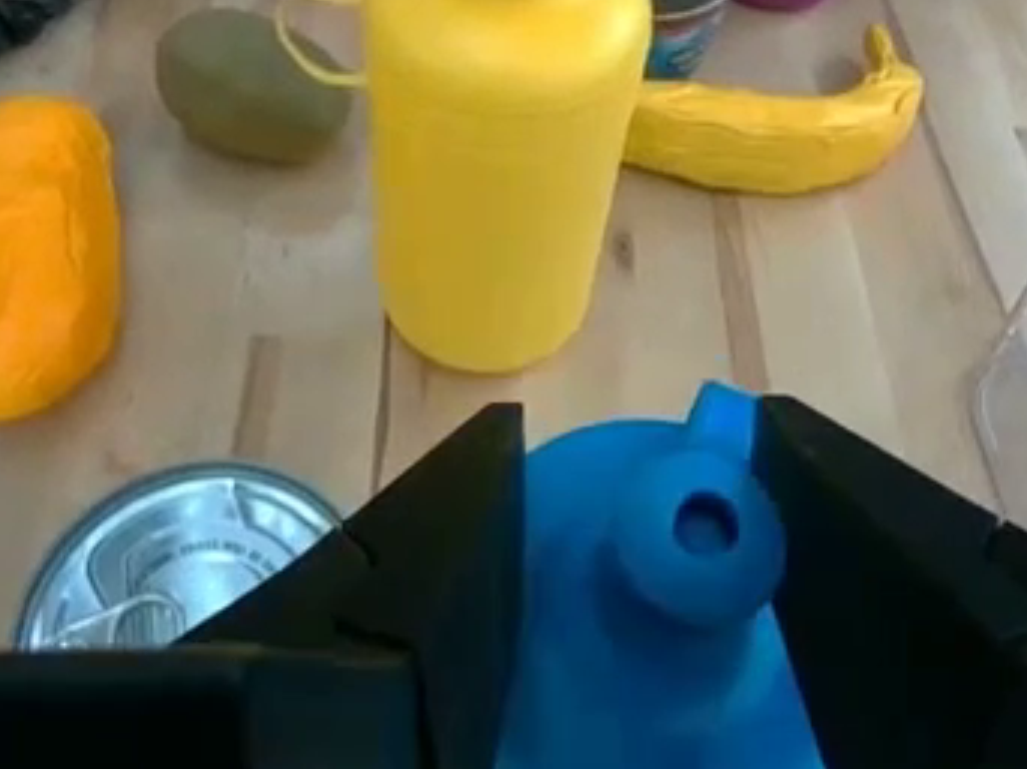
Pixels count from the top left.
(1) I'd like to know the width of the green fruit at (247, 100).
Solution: 45 mm
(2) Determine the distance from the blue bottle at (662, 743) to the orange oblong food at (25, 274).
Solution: 251 mm
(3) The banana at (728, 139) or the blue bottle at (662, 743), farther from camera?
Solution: The banana
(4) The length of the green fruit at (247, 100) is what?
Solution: 66 mm
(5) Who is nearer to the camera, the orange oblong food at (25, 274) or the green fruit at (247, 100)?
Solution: The orange oblong food
